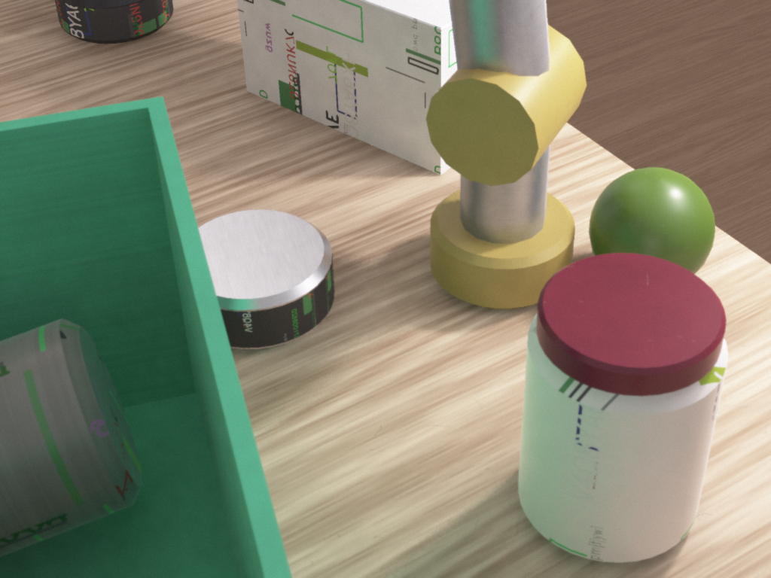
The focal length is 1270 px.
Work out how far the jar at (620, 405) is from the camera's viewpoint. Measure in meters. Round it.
In camera coordinates, the jar at (620, 405) has a depth of 0.49 m.
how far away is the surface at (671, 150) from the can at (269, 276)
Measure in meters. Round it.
The segment joining the can at (269, 276) and the surface at (671, 150) has a length of 1.93 m.
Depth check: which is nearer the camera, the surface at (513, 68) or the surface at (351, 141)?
Between the surface at (351, 141) and the surface at (513, 68), the nearer to the camera turns out to be the surface at (513, 68).
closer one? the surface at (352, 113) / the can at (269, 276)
Looking at the surface at (352, 113) and the can at (269, 276), the camera sits closer to the can at (269, 276).
